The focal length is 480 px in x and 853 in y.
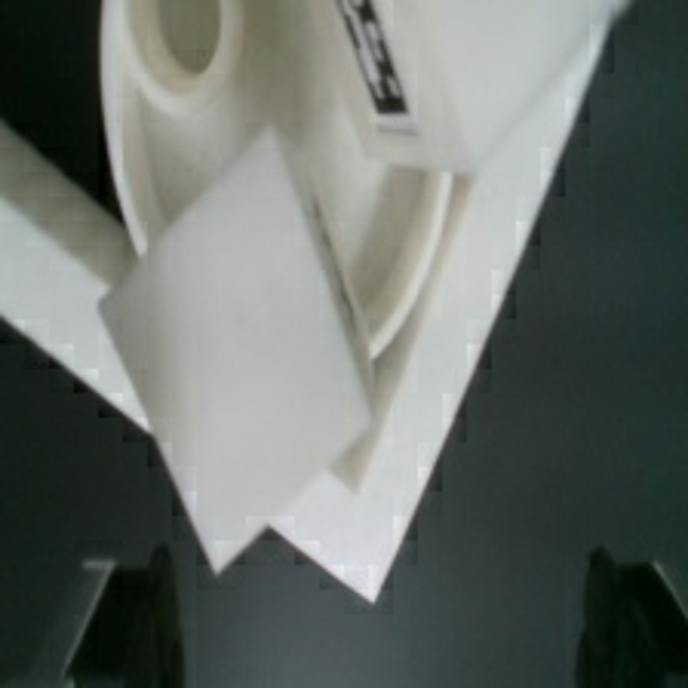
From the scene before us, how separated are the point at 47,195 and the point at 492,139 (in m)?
0.14

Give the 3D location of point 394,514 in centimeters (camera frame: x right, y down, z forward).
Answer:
(1.6, 3.5, 17.0)

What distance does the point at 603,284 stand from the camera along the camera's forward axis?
7.56 inches

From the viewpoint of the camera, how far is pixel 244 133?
159 millimetres

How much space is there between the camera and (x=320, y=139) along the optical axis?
162mm

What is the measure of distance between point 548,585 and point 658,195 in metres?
0.10

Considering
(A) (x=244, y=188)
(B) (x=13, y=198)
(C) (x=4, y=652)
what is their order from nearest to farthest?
(A) (x=244, y=188) < (B) (x=13, y=198) < (C) (x=4, y=652)

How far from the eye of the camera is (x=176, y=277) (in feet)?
0.27

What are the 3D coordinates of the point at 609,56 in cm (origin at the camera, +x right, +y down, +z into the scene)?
(9.3, -5.7, 17.4)

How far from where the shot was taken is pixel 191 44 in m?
0.15

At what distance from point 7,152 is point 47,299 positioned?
0.03 m

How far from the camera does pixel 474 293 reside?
0.508 feet

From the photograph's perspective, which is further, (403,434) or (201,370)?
(403,434)

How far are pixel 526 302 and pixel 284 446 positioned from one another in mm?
131

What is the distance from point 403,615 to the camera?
217mm

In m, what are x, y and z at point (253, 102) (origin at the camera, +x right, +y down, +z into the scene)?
(-0.031, -0.043, 0.158)

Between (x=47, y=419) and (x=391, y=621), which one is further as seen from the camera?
(x=391, y=621)

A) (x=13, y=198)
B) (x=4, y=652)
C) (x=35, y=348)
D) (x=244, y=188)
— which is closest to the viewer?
(x=244, y=188)

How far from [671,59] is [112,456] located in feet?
0.74

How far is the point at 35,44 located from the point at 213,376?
12.0 cm

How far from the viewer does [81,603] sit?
0.238ft

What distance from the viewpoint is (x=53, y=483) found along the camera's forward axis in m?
0.19

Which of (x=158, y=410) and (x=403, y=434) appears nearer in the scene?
(x=158, y=410)
